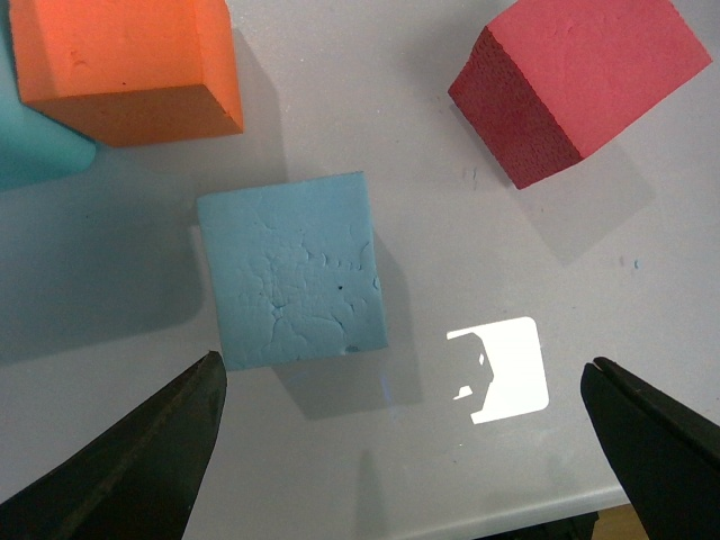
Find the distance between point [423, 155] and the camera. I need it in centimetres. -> 21.4 cm.
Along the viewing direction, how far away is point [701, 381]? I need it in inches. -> 8.7 in.
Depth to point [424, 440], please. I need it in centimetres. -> 21.5 cm.
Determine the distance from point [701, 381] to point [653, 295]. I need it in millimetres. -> 49 mm.
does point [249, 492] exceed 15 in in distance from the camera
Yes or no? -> No.
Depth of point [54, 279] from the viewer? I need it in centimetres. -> 20.6 cm.
